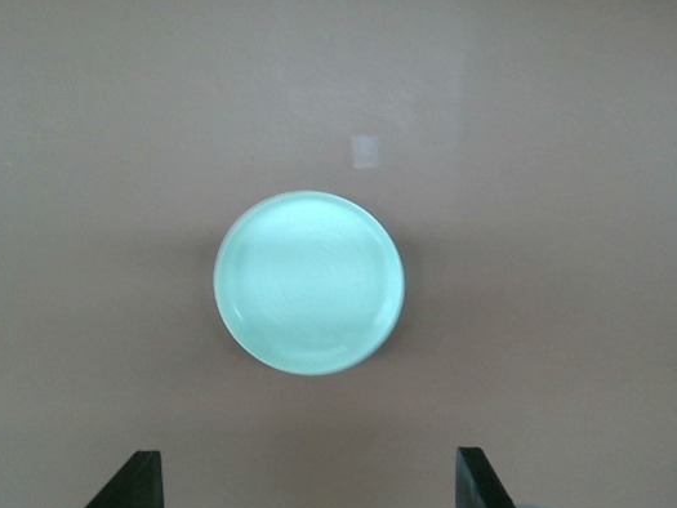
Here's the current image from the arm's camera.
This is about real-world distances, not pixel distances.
[request] What's the distance between the spot at pixel 123,165 and the spot at pixel 446,76? Round it.
[reply] 32cm
[request] camera to the spot at pixel 337,197 distance pls
Round it.
[reply] 48cm
[request] Estimate the distance between the camera and the green plate at pixel 308,284. Round it.
[reply] 50cm
[request] What's the depth to the spot at pixel 114,120? Round it.
[reply] 47cm
[request] please estimate depth for the spot at pixel 619,228
Round it.
[reply] 50cm
